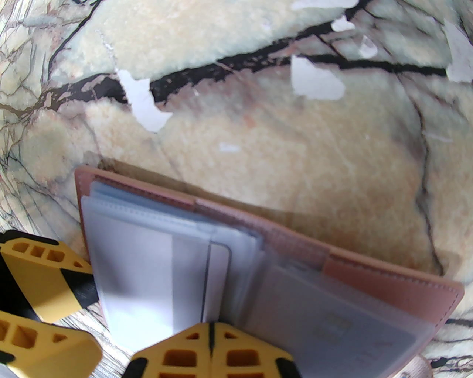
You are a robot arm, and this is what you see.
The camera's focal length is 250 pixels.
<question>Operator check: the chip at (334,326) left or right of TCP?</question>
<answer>It's right for the chip at (334,326).</answer>
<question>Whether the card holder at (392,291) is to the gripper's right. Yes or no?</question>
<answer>Yes</answer>
